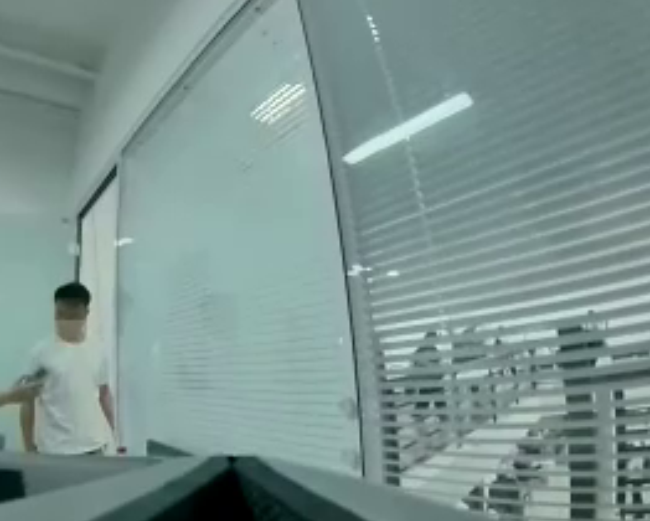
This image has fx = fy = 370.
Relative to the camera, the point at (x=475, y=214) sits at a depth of 60.9 cm.
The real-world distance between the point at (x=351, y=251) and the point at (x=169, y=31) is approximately 151.3 cm.
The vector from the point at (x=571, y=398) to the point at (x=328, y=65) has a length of 81.7 cm.
